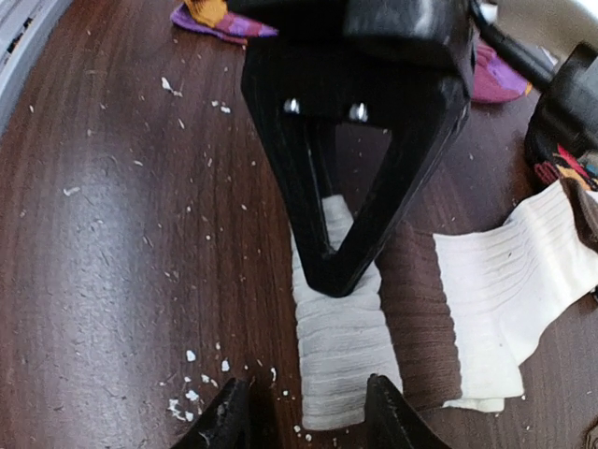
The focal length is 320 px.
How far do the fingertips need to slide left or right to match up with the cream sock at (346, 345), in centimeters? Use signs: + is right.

+1.2

